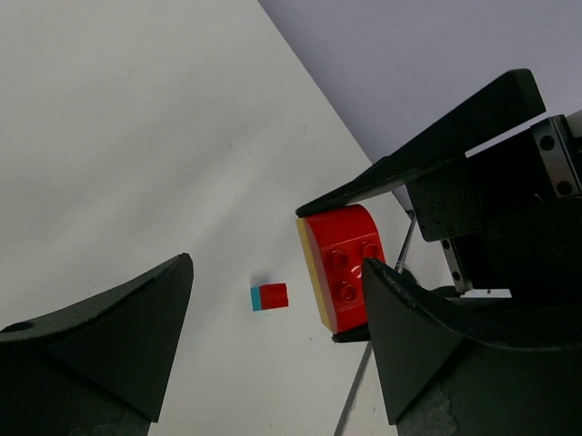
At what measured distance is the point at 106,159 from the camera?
400mm

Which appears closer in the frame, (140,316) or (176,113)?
(140,316)

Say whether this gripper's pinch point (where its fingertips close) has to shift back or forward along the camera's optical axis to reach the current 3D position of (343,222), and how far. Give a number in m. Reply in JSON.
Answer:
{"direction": "forward", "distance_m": 0.027}

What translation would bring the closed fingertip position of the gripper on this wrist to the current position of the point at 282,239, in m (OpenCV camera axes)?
(-0.005, 0.011, 0.397)

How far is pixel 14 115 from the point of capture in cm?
35.1

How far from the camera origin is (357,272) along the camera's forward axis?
0.565 ft

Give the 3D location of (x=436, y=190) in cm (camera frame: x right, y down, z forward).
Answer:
(8.3, -1.7, 20.1)

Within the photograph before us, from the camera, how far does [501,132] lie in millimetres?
145

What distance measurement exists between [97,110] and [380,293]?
41.3cm

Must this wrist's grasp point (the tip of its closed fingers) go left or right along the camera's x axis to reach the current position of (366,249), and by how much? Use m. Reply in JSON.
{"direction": "right", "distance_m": 0.043}

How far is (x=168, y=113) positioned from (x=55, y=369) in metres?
0.455

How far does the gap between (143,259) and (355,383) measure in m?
0.386

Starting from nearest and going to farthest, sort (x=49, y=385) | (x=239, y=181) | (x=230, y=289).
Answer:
(x=49, y=385) → (x=230, y=289) → (x=239, y=181)

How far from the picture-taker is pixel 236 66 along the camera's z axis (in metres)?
0.579

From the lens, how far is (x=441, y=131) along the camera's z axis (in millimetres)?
160

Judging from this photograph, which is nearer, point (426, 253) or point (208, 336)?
point (208, 336)

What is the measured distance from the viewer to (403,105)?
0.704 meters

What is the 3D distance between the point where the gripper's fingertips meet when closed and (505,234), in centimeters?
11.0

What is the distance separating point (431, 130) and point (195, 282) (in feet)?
1.132

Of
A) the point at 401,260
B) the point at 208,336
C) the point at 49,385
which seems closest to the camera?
the point at 49,385

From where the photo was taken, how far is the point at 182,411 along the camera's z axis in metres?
0.382

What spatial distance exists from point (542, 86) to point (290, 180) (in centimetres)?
44.6

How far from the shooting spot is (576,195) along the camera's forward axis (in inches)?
5.63

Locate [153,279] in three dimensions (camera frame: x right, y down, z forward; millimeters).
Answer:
(-43, 18, 111)

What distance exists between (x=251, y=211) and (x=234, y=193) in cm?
3.6

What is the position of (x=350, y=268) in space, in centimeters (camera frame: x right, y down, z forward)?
(2.9, 2.3, 17.1)

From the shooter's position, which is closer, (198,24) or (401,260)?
(198,24)
